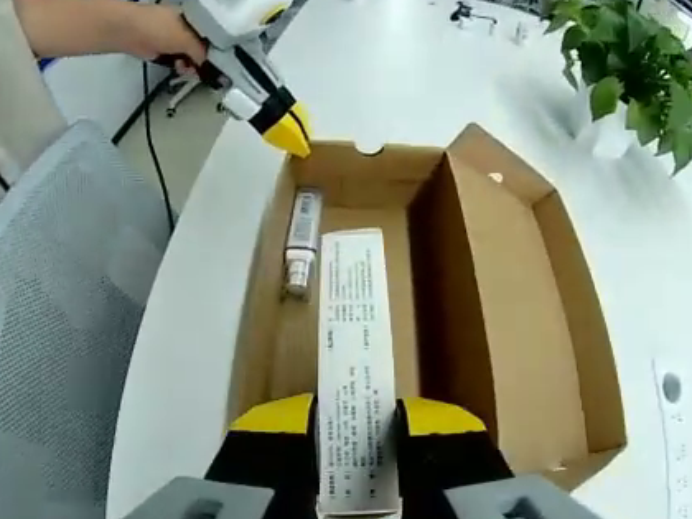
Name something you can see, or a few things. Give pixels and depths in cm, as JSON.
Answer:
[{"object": "open shoe box", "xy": [524, 284], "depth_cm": 27.9}, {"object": "long white packet", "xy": [355, 368], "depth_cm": 11.3}]

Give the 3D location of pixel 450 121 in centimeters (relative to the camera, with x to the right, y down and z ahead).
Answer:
(16.7, -22.2, 50.8)

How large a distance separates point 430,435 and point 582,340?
0.927 feet

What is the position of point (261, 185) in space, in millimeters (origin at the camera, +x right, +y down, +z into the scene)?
(-103, -89, 406)

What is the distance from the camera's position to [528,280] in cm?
28.6

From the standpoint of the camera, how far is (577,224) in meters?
0.396

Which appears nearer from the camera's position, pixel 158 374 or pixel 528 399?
pixel 528 399

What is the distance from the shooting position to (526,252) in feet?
1.019

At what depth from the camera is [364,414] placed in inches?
4.19

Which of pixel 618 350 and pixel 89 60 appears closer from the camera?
pixel 618 350

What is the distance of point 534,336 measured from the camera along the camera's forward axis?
0.817ft

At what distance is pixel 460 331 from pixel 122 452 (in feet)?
1.009

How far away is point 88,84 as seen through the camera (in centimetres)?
125.8

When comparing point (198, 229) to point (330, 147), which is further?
point (198, 229)

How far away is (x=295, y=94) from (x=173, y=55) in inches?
12.80

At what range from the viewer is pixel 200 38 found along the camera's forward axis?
0.737ft

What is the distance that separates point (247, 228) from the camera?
1.207 feet

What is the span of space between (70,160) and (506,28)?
1.277 metres
